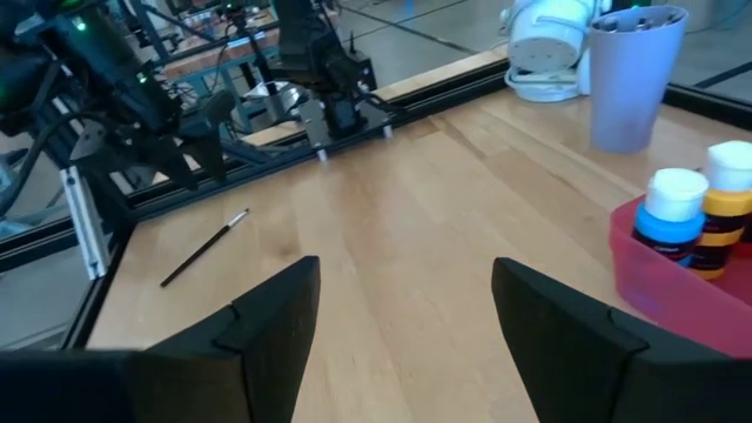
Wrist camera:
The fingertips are 18.3 cm off the work surface.
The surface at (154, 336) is 0.0 cm above the work surface.
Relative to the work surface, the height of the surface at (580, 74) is 3.2 cm.
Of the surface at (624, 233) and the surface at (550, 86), the surface at (624, 233) is higher.
